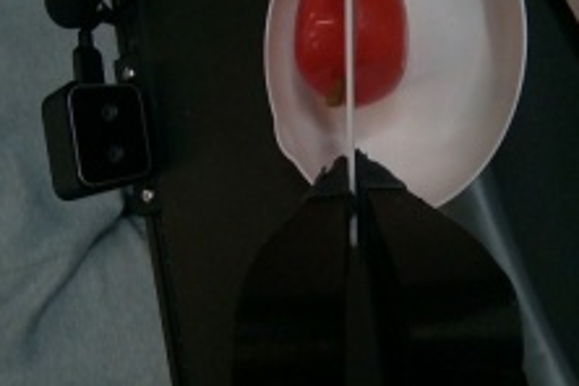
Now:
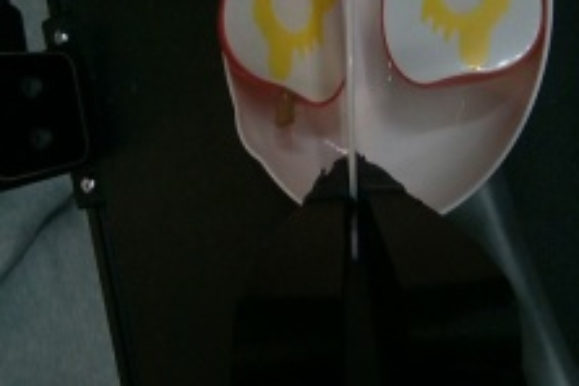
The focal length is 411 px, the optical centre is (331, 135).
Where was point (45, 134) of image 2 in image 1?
[119, 150]
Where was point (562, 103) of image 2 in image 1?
[542, 119]
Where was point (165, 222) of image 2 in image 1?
[211, 226]
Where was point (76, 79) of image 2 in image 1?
[142, 107]
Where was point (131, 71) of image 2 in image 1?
[185, 100]
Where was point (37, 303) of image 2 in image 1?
[87, 314]
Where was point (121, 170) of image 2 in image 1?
[175, 183]
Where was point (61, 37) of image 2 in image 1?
[128, 73]
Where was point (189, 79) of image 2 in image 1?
[232, 106]
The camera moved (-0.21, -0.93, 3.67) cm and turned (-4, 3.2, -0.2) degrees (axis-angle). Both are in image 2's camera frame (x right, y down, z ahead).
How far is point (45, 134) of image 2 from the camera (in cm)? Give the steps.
Same point in image 1: (119, 150)
Lens distortion: small
Without the rotation = (119, 150) rotated by (4, -3.2, 0.2) degrees = (89, 121)
Parallax in x = 89 - 45 = 44 px
Pixels from centre = 89 - 331 = -242 px
Depth = (focal length · move right - pixels from centre · move ahead) / parallax = (411 · (-0.21) - (-242) · 3.67) / 44 = (-86.31 - (-888.14)) / 44 = 801.83 / 44 = 18.2 cm
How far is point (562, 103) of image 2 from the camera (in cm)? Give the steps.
Same point in image 1: (542, 119)
Lens distortion: small, but non-square pixels can throw off triangulation
Estimated depth ≈ 16.0 cm
